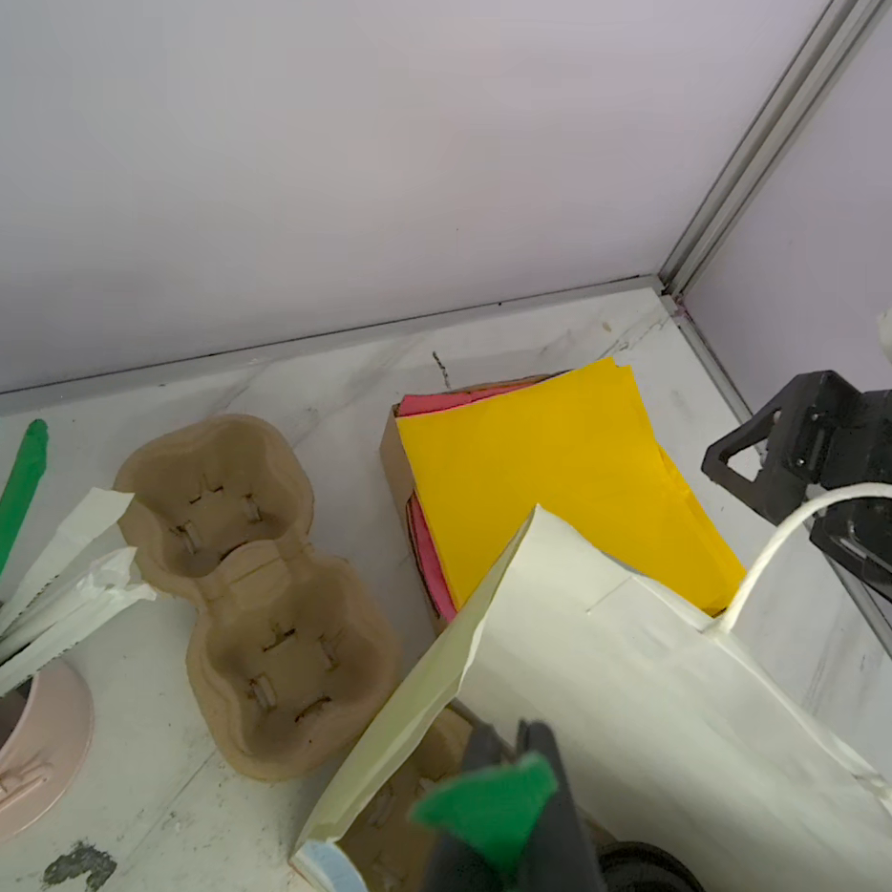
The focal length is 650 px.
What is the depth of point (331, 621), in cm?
40.5
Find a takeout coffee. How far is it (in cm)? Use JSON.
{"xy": [661, 890], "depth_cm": 30.0}
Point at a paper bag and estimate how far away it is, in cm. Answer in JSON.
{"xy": [656, 677], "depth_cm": 24.9}
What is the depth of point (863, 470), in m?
0.266
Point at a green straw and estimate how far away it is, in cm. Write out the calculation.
Location: (486, 811)
Endpoints: (464, 843), (531, 756)
Apparent size = √((531 - 464)² + (843 - 756)²) = 110 px
Real size ≈ 1.3 cm
Depth = focal length · real size / apparent size = 650 · 1.3 / 110 = 7.7 cm
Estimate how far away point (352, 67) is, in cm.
39.2
